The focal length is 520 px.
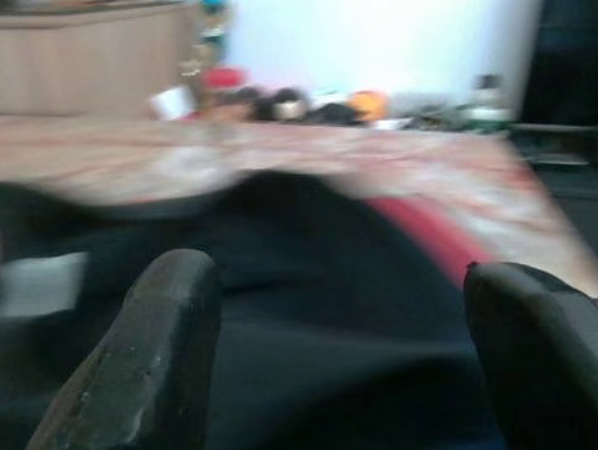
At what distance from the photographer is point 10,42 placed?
0.860 metres

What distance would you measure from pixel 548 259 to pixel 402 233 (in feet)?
0.726

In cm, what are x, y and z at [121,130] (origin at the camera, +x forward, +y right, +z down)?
(79.0, -27.3, -14.4)

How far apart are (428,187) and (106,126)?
0.510 m

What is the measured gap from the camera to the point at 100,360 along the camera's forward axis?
0.211 feet

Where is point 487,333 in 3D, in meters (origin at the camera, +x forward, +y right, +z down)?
(0.093, 0.034, 0.020)

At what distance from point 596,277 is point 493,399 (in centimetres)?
34.2

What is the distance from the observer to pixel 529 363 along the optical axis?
0.250ft

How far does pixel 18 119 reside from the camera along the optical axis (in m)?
0.767

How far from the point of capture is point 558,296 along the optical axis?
0.255 feet

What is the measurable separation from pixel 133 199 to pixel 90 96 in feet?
1.734

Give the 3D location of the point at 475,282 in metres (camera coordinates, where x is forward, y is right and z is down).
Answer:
(0.097, 0.033, 0.011)

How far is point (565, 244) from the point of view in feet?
1.386

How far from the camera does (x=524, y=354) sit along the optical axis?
0.256 feet

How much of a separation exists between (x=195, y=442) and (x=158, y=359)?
0.71 inches

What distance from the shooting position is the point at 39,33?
0.848 metres

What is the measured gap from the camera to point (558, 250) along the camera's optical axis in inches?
16.23
